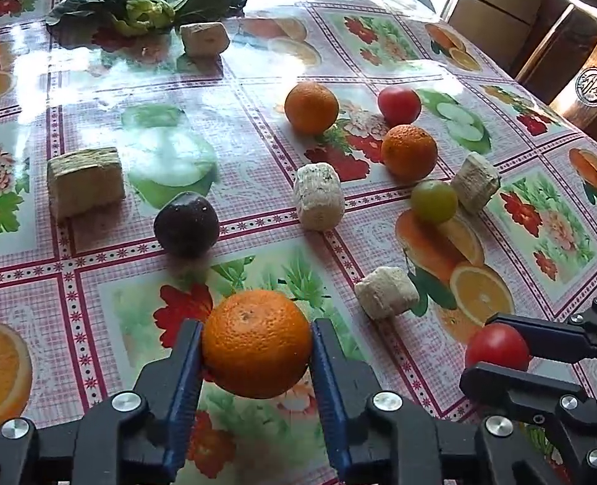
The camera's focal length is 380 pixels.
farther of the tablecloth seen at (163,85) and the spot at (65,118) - the tablecloth seen at (163,85)
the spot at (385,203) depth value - 22 centimetres
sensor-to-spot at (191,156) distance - 20 centimetres
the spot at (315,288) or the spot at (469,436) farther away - the spot at (315,288)
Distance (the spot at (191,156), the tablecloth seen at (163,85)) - 7 centimetres
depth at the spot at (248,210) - 19 centimetres
